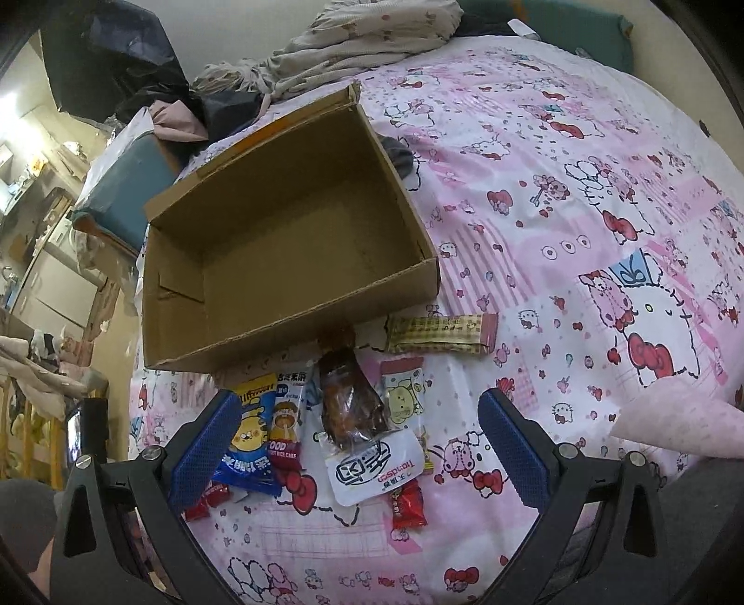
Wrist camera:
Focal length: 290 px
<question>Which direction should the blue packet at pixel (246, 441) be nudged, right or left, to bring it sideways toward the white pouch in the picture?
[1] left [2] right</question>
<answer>2</answer>
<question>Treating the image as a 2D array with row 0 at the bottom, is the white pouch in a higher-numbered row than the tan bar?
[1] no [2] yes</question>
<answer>1</answer>
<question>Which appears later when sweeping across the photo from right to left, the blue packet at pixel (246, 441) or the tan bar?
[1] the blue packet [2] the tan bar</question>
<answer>1</answer>
